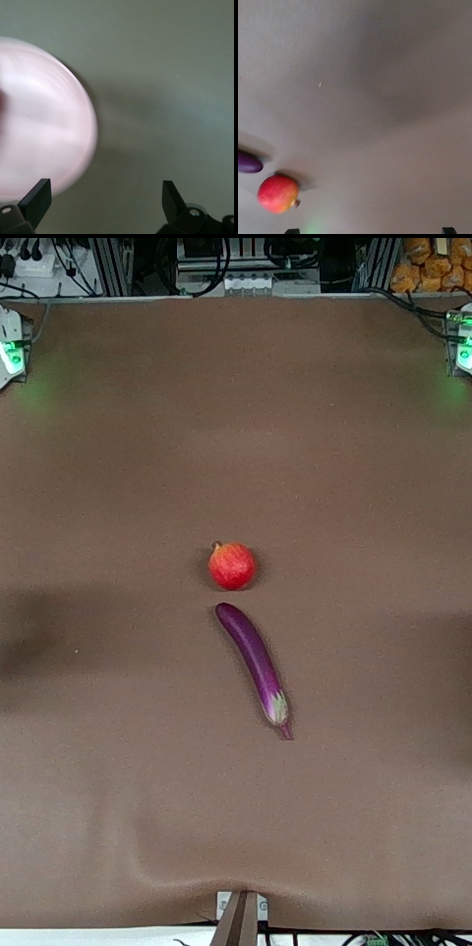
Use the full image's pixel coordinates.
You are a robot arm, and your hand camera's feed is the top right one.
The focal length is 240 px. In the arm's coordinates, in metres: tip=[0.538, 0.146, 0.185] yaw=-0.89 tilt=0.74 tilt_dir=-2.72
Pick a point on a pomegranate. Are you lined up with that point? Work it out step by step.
Pomegranate: pixel (278, 193)
Spot straight below the gripper: (410, 82)
Gap right in the image ≈ -0.243 m
Gap up in the image ≈ -0.257 m
Image right, in the arm's axes = (cos(yaw), sin(yaw)) = (cos(-0.89), sin(-0.89)) = (0.629, -0.777)
Image up, in the arm's axes = (-sin(yaw), cos(yaw)) = (0.777, 0.629)
Move = gap right × image right + gap up × image up = -0.243 × (0.629, -0.777) + (-0.257) × (0.777, 0.629) = (-0.353, 0.027) m
Target = tip + move = (0.538, 0.146) + (-0.353, 0.027) = (0.185, 0.173) m
Length of the move = √((-0.353)² + 0.027²) = 0.354 m
Lined up (within 0.02 m)? 0.354 ≥ 0.02, so no
